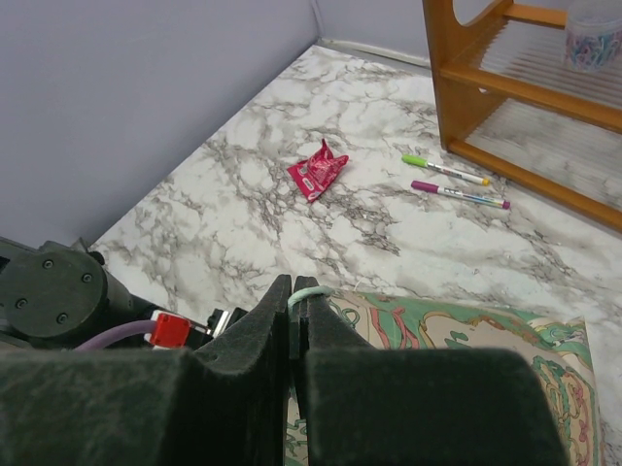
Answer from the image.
Comparing the spot at (199,55) with the spot at (509,37), the object at greater depth is the spot at (199,55).
Between the spot at (129,172) and the spot at (416,33), the one more in the foreground is the spot at (416,33).
From the viewpoint of this photo, the spot at (405,33) is 74.0 centimeters away.
The spot at (151,105) appears at a camera distance of 78.7 centimeters.
A straight line from the spot at (151,105) to the spot at (129,172) would be 15.2 centimeters long.
